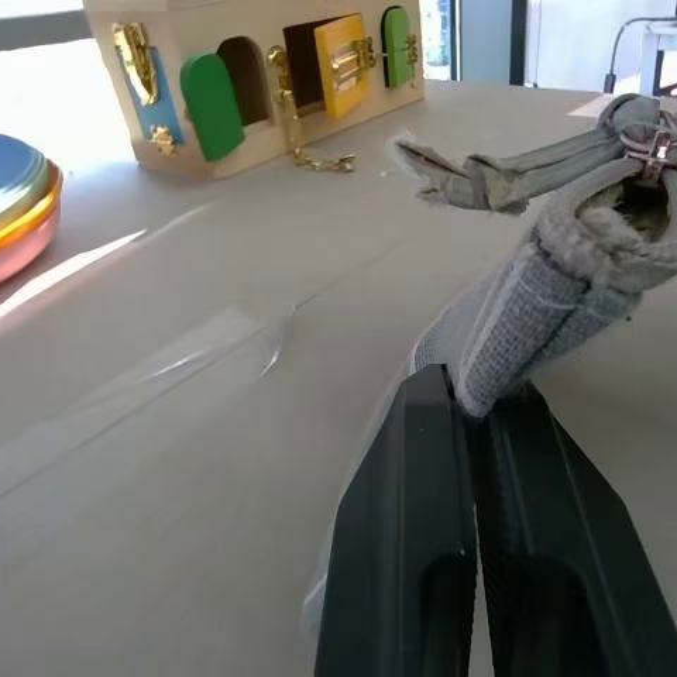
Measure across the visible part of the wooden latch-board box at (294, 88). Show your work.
Physical size: about 30.2 cm
Edge pixels: (114, 88), (422, 88)
Size in pixels = 422 - 114 = 308 px
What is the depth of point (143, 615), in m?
0.14
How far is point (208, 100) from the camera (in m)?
0.41
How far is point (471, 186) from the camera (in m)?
0.09
